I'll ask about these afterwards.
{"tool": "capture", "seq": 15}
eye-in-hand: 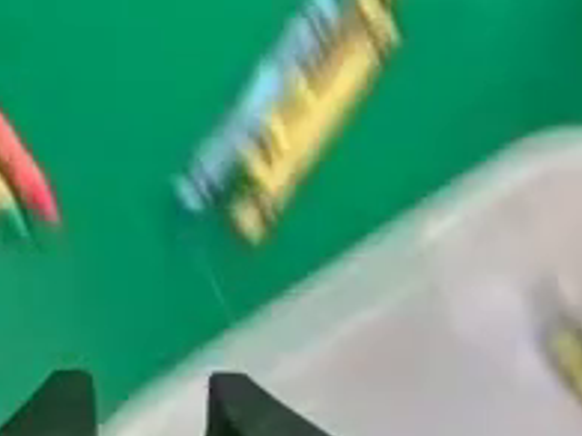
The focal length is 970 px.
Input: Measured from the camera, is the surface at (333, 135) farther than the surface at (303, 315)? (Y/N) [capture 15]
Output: Y.
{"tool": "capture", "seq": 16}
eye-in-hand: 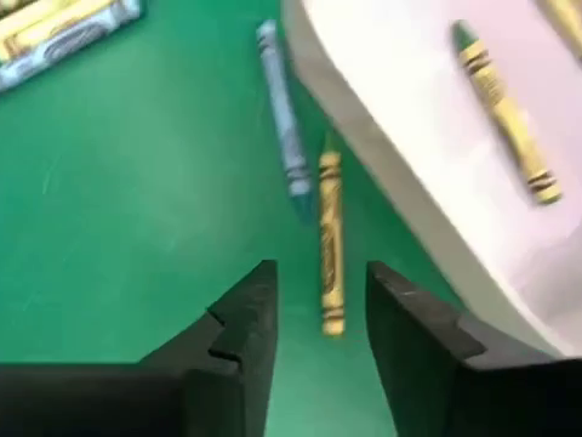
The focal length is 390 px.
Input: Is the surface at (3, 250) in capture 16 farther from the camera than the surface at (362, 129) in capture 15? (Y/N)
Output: N.
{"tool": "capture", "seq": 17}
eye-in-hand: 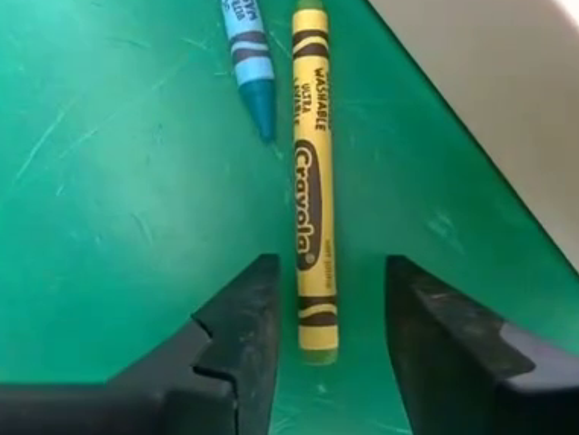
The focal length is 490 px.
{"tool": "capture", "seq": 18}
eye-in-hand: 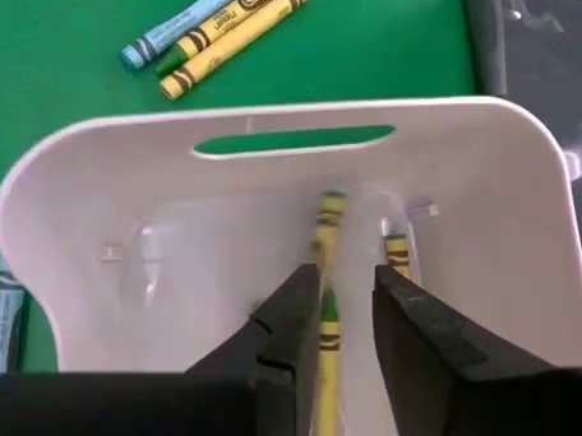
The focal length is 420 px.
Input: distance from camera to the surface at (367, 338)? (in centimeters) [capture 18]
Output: 17.1 centimetres.
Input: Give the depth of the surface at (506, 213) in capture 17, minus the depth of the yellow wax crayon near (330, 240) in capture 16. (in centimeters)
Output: -5.5 centimetres.
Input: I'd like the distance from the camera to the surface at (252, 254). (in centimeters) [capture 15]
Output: 28.0 centimetres.
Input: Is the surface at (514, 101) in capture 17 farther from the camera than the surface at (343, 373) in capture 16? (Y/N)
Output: N.
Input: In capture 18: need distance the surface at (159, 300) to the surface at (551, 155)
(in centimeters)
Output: 13.9 centimetres.
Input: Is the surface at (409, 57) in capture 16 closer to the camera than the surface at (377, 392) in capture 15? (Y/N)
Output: Y.
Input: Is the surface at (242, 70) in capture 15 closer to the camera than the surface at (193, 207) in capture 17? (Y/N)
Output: N.
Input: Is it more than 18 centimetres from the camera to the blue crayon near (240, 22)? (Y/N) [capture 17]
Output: N.
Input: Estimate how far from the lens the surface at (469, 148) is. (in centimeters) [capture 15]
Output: 29.4 centimetres.
